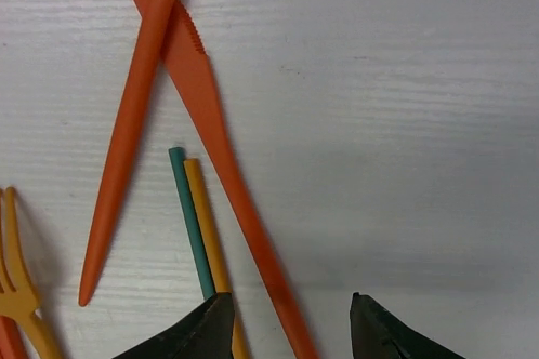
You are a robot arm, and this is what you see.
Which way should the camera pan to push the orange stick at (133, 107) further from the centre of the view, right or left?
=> Right
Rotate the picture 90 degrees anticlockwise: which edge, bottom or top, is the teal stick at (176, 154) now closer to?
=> Bottom
